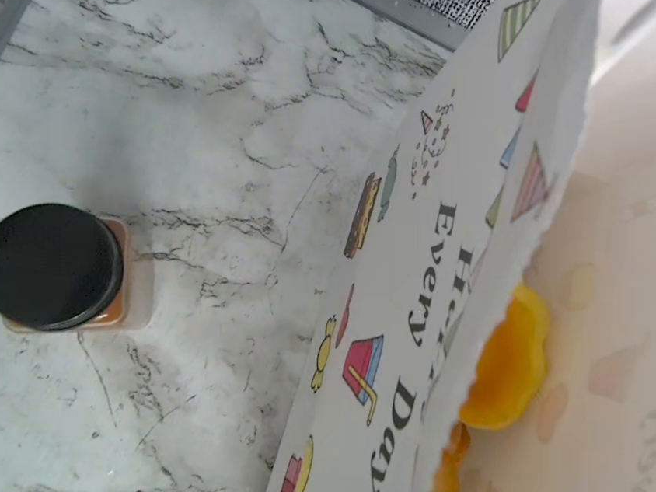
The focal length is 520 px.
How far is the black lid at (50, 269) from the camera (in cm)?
17.3
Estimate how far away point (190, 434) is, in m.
0.282
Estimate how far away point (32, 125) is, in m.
0.284
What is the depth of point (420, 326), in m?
0.122
